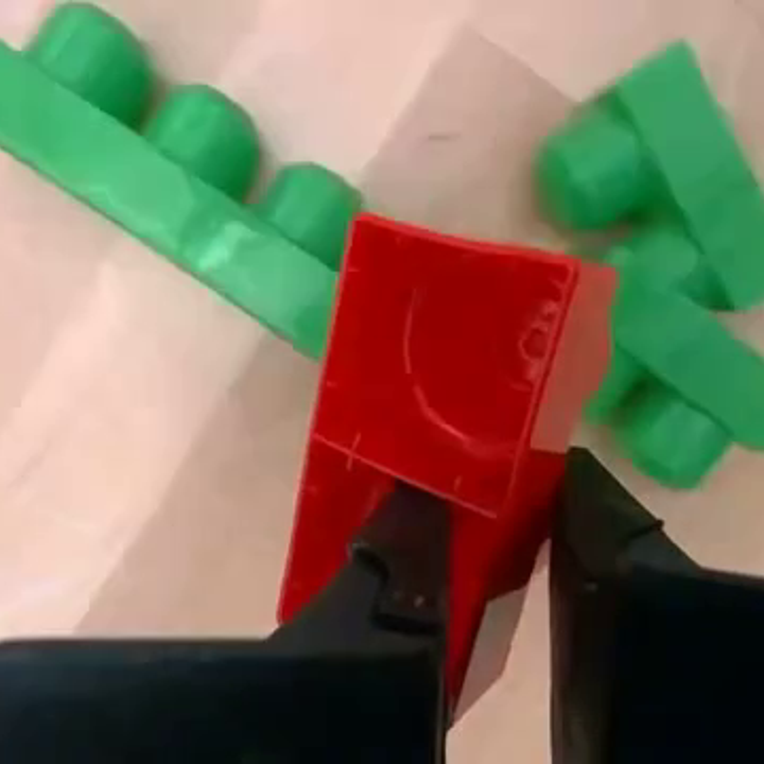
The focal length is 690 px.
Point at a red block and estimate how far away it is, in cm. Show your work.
Location: (446, 414)
Opposite edges: (308, 440), (555, 493)
Size in the image = sqrt((555 - 308)^2 + (493 - 440)^2) = 253 px
Actual size: about 3.7 cm
Distance = focal length * actual size / size in the image = 690 * 3.7 / 253 = 10.1 cm
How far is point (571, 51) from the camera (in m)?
0.189
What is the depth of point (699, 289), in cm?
17.1
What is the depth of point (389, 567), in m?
0.075
